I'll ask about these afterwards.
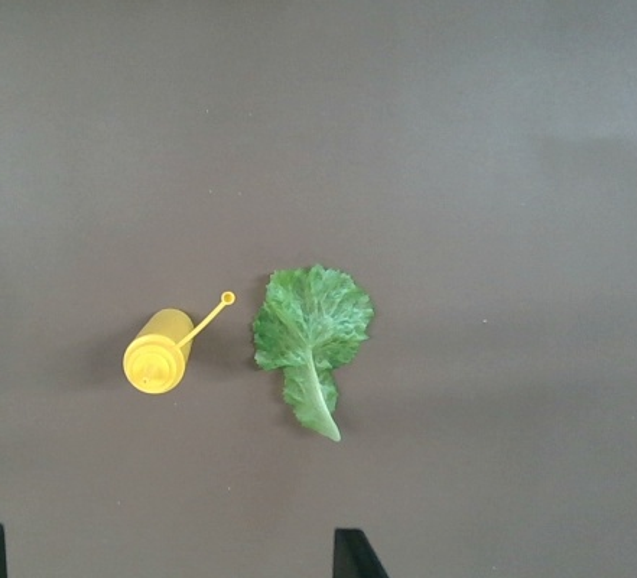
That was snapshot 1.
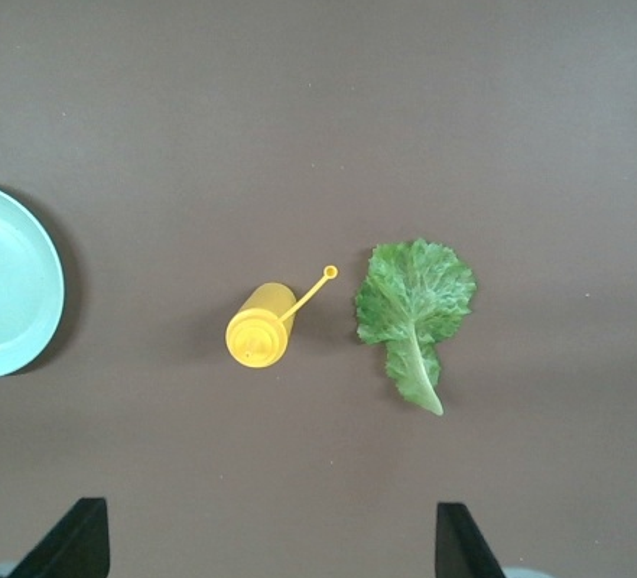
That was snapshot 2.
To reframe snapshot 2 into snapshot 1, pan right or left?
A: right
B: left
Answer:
A
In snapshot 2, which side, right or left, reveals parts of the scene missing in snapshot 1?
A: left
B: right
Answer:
A
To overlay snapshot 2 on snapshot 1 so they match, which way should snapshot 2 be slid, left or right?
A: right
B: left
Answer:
B
